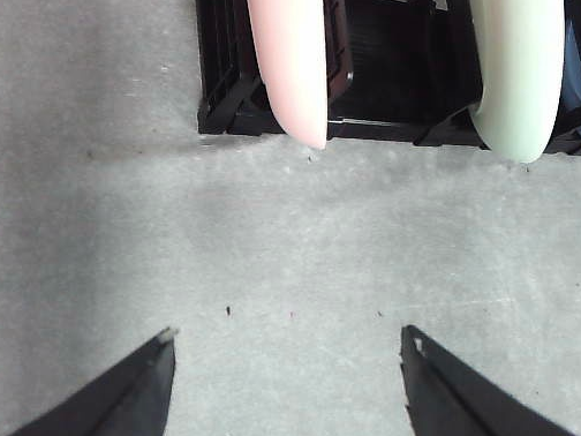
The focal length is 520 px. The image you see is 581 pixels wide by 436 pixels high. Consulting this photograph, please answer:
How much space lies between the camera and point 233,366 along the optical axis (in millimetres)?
319

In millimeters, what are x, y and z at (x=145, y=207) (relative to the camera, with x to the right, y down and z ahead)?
(-88, -7, 317)

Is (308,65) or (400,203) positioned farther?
(400,203)

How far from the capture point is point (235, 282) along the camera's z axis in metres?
0.331

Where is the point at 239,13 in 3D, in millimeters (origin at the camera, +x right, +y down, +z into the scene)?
(-27, -109, 280)

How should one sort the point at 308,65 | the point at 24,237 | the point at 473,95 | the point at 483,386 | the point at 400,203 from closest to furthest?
the point at 483,386 → the point at 308,65 → the point at 24,237 → the point at 473,95 → the point at 400,203

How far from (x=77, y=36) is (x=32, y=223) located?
0.120 m

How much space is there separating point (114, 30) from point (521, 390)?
0.392m

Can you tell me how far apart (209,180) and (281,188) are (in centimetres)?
5.1

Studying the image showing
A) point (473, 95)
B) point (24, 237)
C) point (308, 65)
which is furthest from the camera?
point (473, 95)

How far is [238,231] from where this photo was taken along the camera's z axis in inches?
13.35

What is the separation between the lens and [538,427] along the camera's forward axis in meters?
0.079

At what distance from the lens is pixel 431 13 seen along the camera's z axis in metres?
0.407

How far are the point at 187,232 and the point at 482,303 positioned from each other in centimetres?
23.7

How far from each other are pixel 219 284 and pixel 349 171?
13.1 centimetres

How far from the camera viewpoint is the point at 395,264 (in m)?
0.384

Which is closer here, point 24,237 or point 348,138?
point 24,237

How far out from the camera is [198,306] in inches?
12.53

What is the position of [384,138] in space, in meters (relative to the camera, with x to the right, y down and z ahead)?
(0.072, -0.061, 0.402)

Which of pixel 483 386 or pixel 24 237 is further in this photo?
pixel 24 237

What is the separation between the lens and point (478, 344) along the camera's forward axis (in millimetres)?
400

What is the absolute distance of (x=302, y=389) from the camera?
33.5 cm

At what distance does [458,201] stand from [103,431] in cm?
38.0
